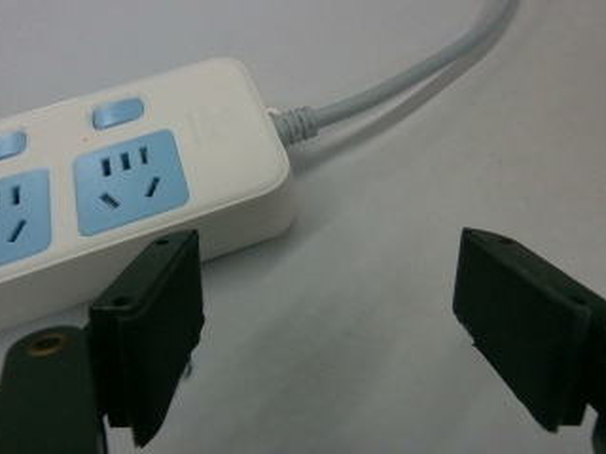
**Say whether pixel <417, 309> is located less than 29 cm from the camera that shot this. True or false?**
True

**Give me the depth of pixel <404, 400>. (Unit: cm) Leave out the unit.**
12.2

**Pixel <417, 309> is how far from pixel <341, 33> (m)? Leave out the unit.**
0.150

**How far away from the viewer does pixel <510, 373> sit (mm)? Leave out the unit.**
80

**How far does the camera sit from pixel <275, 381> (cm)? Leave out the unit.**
12.6

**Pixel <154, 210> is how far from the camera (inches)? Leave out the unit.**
4.9

